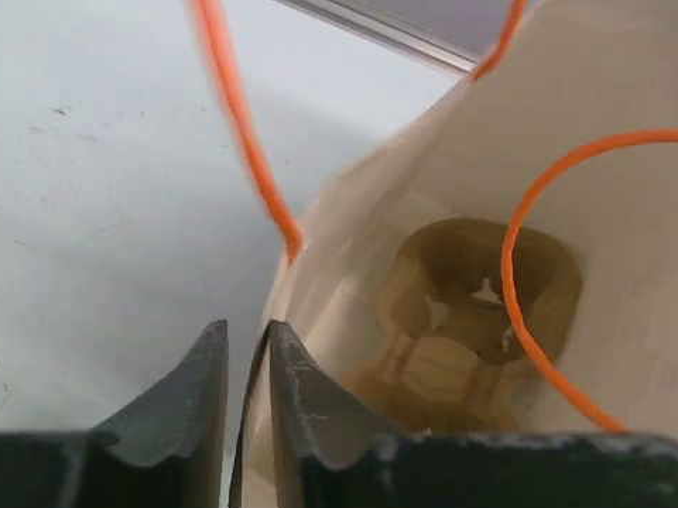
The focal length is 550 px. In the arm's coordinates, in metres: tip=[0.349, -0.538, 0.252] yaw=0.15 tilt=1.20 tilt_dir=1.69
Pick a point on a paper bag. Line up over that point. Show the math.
Paper bag: pixel (605, 59)
Spot straight below the gripper: (228, 398)
Offset right in the image ≈ 0.145 m
Offset up in the image ≈ 0.118 m
Image right, in the arm's axes = (cos(yaw), sin(yaw)) = (cos(0.15), sin(0.15)) = (0.989, 0.149)
Image up, in the arm's axes = (-sin(yaw), cos(yaw)) = (-0.149, 0.989)
Move = offset right · image right + offset up · image up = 0.145 · (0.989, 0.149) + 0.118 · (-0.149, 0.989) = (0.126, 0.138) m
New position = tip + move = (0.349, -0.538) + (0.126, 0.138) = (0.475, -0.400) m
Length of the move = √(0.126² + 0.138²) = 0.187 m
Lined up to begin with (within 0.02 m)? 0.187 ≥ 0.02, so no
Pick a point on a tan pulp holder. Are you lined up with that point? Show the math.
Tan pulp holder: pixel (447, 370)
Spot straight below the gripper: (228, 398)
Offset right in the image ≈ 0.123 m
Offset up in the image ≈ 0.011 m
Image right, in the arm's axes = (cos(yaw), sin(yaw)) = (cos(0.15), sin(0.15)) = (0.989, 0.149)
Image up, in the arm's axes = (-sin(yaw), cos(yaw)) = (-0.149, 0.989)
Move = offset right · image right + offset up · image up = 0.123 · (0.989, 0.149) + 0.011 · (-0.149, 0.989) = (0.120, 0.029) m
New position = tip + move = (0.349, -0.538) + (0.120, 0.029) = (0.469, -0.509) m
Length of the move = √(0.120² + 0.029²) = 0.123 m
Lined up (within 0.02 m)? 0.123 ≥ 0.02, so no
